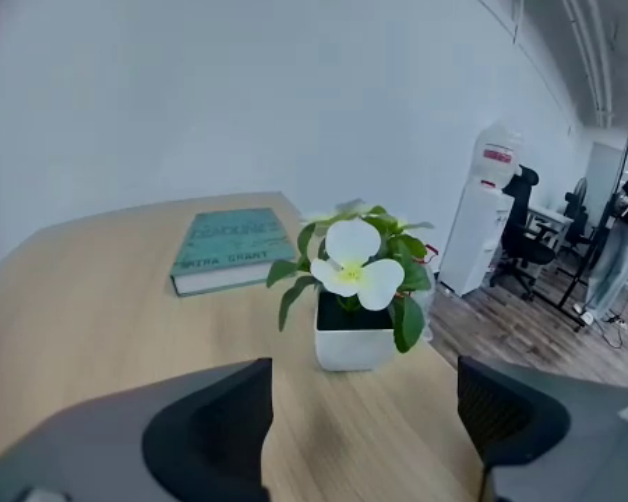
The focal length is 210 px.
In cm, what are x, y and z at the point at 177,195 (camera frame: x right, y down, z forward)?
(-50.1, -20.1, 73.6)

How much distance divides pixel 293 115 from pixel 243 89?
0.662 feet

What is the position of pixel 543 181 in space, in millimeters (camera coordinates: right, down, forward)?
(2894, -999, 1674)

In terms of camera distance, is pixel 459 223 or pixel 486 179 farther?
pixel 459 223

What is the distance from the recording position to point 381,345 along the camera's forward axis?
140 mm

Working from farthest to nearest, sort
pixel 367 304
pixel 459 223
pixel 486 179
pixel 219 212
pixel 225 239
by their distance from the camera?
pixel 459 223
pixel 486 179
pixel 219 212
pixel 225 239
pixel 367 304

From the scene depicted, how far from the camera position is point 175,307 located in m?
0.247

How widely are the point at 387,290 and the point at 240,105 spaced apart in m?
0.841

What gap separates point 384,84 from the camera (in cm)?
77.4

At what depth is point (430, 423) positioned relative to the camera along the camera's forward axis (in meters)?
0.117

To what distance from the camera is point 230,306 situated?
0.823 feet

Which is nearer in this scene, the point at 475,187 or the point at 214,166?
the point at 214,166

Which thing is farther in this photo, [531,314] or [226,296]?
[531,314]

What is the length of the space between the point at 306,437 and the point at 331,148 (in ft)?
3.033

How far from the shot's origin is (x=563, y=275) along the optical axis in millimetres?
1627

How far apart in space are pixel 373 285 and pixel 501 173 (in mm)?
1597

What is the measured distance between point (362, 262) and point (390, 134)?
1016 mm

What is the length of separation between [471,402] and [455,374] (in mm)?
140

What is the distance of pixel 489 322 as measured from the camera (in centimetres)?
111.0

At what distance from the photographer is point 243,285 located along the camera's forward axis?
28.8cm

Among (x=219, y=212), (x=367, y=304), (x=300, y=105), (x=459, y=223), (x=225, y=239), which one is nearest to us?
(x=367, y=304)

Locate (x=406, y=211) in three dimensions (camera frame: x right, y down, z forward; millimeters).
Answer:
(531, -241, 1137)

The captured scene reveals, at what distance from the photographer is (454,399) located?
0.425 ft
